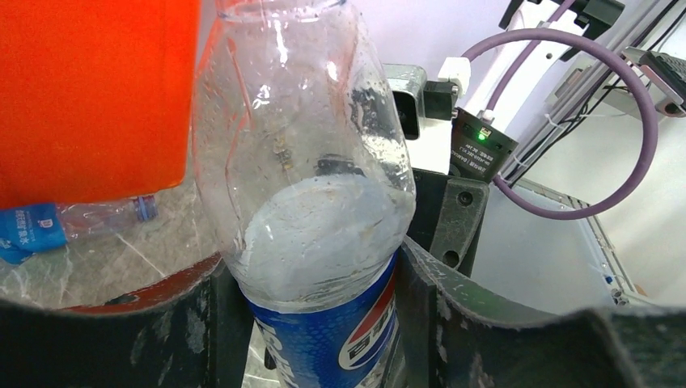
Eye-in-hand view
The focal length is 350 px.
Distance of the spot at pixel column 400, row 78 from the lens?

about 19 centimeters

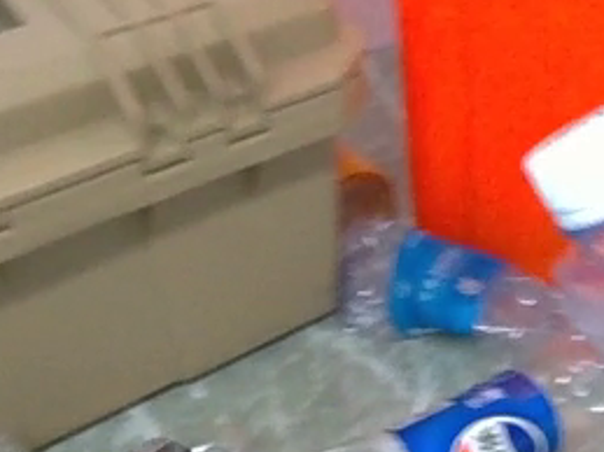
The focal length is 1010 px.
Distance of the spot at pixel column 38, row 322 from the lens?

about 50 centimeters

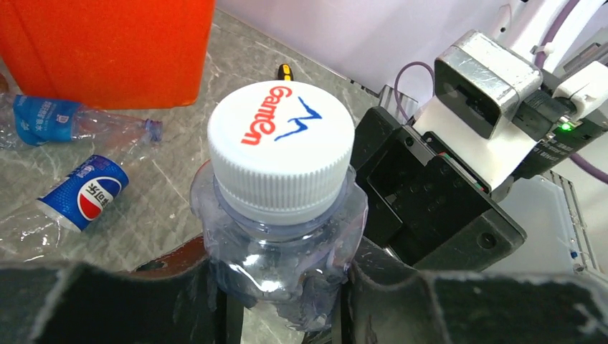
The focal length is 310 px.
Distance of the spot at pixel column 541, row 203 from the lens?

about 73 centimeters

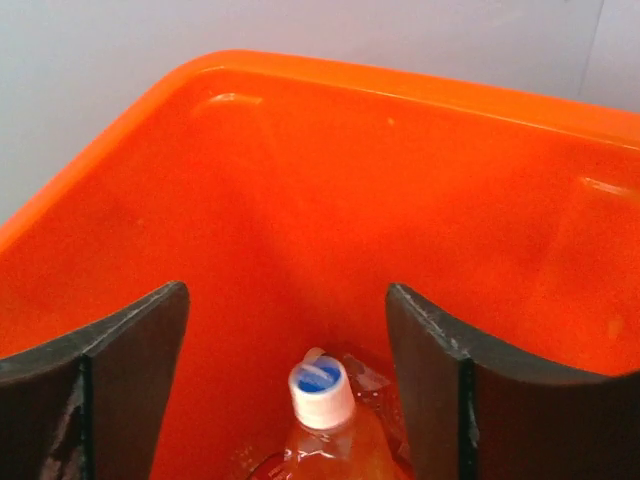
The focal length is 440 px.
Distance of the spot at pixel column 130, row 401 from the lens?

about 10 centimeters

